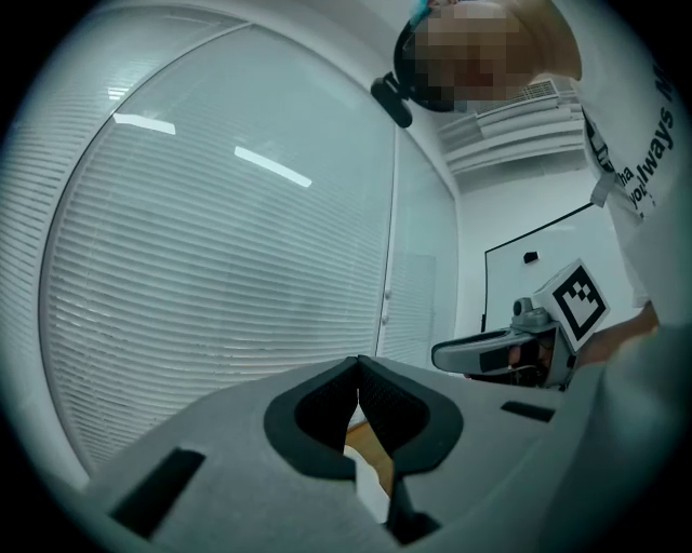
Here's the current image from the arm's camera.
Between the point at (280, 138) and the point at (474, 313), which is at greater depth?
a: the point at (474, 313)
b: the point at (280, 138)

a: the point at (474, 313)

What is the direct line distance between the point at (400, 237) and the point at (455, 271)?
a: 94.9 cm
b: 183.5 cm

a: 94.9 cm

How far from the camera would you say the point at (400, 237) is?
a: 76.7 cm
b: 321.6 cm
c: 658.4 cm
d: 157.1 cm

a: 76.7 cm

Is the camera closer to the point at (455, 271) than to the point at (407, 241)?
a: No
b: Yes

a: No

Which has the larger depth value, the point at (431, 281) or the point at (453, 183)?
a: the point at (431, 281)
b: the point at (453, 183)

b: the point at (453, 183)

